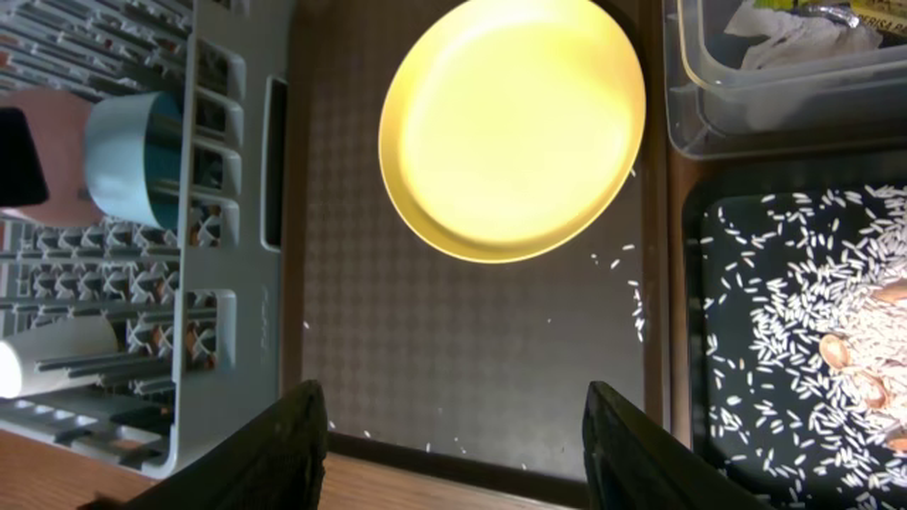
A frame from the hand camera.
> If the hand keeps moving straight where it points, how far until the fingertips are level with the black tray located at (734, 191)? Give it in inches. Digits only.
7.1
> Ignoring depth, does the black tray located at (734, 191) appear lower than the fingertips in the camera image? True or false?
False
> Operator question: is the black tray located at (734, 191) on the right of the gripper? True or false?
True
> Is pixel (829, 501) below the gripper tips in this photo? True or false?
True
